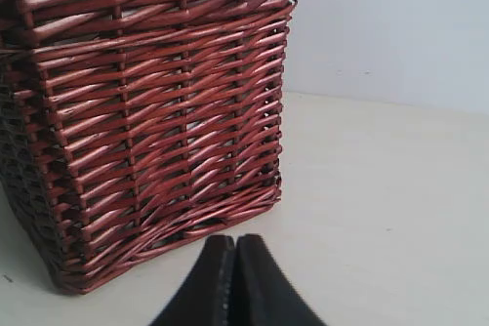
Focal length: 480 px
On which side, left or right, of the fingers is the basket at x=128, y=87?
The side of the gripper that the basket at x=128, y=87 is on is the left.
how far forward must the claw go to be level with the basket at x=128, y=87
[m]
Projected onto the approach axis, the distance from the fingertips to the basket at x=128, y=87 comes to 0.206 m.
